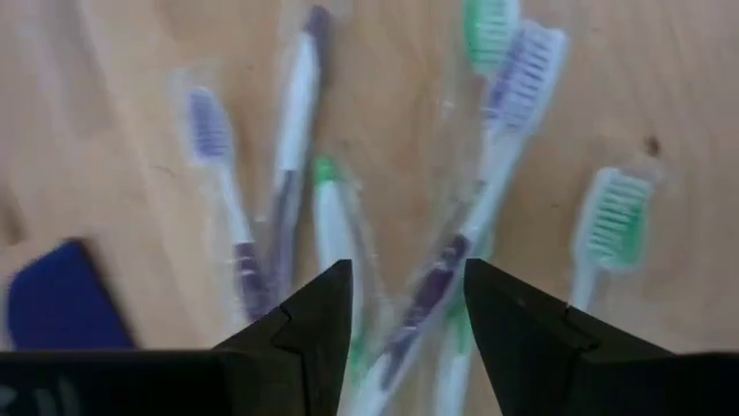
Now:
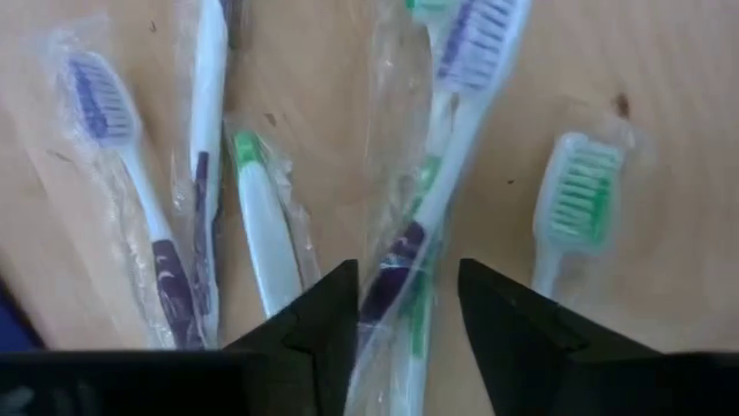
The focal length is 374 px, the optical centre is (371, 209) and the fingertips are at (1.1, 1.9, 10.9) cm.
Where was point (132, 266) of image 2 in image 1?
[220, 266]
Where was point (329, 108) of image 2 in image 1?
[397, 138]
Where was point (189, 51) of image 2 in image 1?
[285, 88]
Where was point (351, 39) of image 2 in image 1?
[419, 82]
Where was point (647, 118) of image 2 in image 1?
[674, 157]
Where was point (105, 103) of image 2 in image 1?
[214, 128]
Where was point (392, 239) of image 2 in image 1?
[439, 249]
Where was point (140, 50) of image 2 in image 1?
[242, 86]
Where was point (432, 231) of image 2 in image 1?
[475, 243]
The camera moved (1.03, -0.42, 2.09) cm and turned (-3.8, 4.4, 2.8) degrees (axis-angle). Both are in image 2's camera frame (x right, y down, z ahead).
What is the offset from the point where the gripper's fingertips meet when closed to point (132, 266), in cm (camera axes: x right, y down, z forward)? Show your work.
Same point in image 1: (220, 266)
Lens distortion: small
With the camera's turn undone = (220, 266) rotated by (3.8, -4.4, -2.8) degrees = (189, 251)
Shift in x = 189 - 132 = 57 px
Pixels from centre = 189 - 371 = -182 px
Depth = (focal length * move right - pixels from centre * move ahead) / shift = (374 * 1.03 - (-182) * 2.09) / 57 = (385.22 - (-380.38)) / 57 = 765.6 / 57 = 13.4 cm
Right of the camera = (x - centre x) * depth / focal length = (132 - 371) * 13.4 / 374 = -8.6 cm
Down from the camera = (y - centre y) * depth / focal length = (266 - 209) * 13.4 / 374 = 2.0 cm
From the fingertips = (right, down, depth) - fingertips = (-8.6, 2.0, 13.4) - (1.1, 1.9, 10.9) = (-9.7, 0.1, 2.5) cm
Between the fingers? no
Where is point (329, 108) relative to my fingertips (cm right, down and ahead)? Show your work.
Same point in image 1: (397, 138)
Lens distortion: small
With the camera's turn undone = (397, 138) rotated by (3.8, -4.4, -2.8) degrees = (364, 112)
Shift in x = 364 - 329 = 35 px
Pixels from centre = 364 - 371 = -7 px
Depth = (focal length * move right - pixels from centre * move ahead) / shift = (374 * 1.03 - (-7) * 2.09) / 35 = (385.22 - (-14.63)) / 35 = 399.85 / 35 = 11.4 cm
Right of the camera = (x - centre x) * depth / focal length = (329 - 371) * 11.4 / 374 = -1.3 cm
Down from the camera = (y - centre y) * depth / focal length = (108 - 209) * 11.4 / 374 = -3.1 cm
From the fingertips = (right, down, depth) - fingertips = (-1.3, -3.1, 11.4) - (1.1, 1.9, 10.9) = (-2.4, -5.0, 0.5) cm
Between the fingers? no
